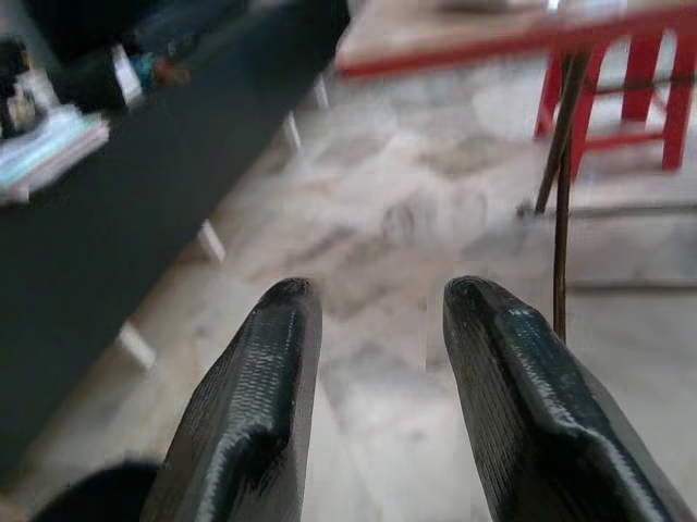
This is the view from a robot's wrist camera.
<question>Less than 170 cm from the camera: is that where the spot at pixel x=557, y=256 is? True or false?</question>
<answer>True</answer>
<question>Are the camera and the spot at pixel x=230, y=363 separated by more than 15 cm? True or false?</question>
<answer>False</answer>
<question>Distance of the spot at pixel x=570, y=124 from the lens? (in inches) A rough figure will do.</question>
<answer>29 in</answer>
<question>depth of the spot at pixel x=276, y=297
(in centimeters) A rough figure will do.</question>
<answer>8 cm</answer>
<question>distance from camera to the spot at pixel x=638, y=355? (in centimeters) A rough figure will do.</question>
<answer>87 cm</answer>
